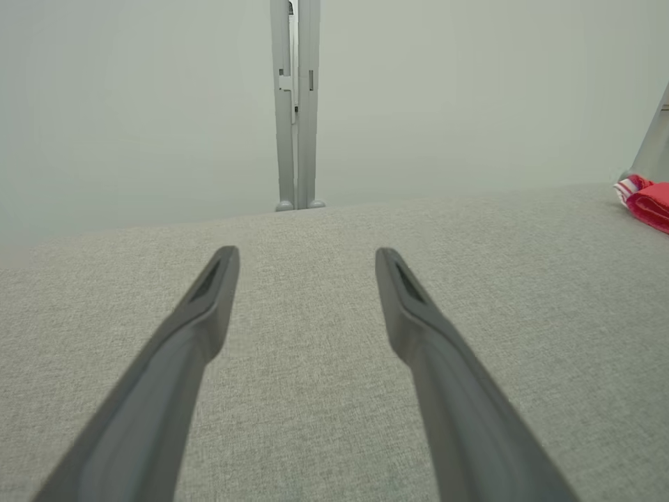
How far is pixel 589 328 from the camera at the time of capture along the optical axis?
26.6 centimetres

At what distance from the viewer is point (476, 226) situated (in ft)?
1.297

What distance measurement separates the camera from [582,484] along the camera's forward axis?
0.180m

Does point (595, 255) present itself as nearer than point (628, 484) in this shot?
No

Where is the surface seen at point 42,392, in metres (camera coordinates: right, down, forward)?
(-0.180, 0.088, 0.189)

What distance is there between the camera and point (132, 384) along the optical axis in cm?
5.9

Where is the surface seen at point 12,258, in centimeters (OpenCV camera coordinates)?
(-33.3, 0.8, 31.0)

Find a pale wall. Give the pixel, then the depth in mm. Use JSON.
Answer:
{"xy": [60, 105], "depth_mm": 520}

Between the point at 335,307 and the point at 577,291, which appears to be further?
the point at 577,291

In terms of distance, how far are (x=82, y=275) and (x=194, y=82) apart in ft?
1.426

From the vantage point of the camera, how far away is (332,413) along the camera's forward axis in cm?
19.6

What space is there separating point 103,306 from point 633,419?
0.363 m

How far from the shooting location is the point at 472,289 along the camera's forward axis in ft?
0.966

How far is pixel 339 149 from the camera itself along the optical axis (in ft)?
2.344

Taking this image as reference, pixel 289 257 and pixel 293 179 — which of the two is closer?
pixel 289 257

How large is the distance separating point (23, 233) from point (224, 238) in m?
0.569

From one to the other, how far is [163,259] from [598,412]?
34.5 cm

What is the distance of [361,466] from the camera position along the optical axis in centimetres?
17.6
